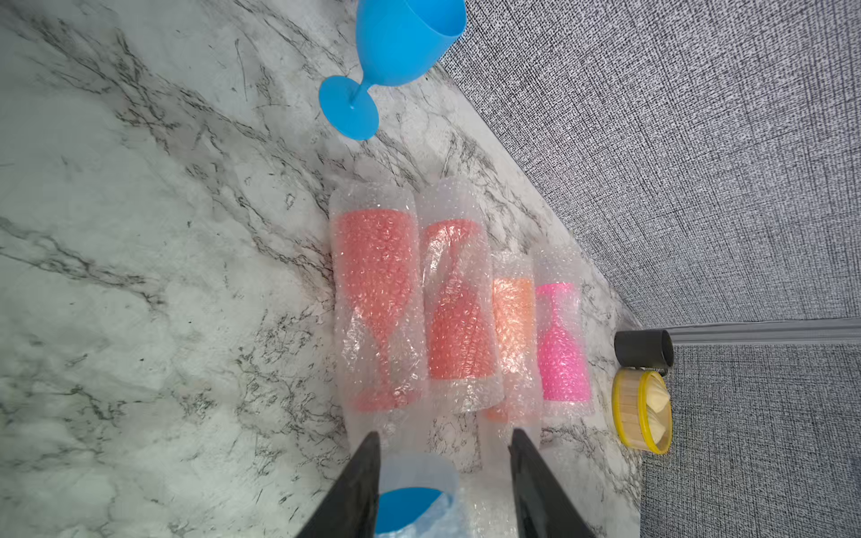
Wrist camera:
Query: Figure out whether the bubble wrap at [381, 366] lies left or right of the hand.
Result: Left
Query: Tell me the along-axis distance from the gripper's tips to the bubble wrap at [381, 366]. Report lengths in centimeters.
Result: About 14.1 cm
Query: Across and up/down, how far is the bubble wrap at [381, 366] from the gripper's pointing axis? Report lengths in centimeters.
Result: Left 5.2 cm and down 10.1 cm
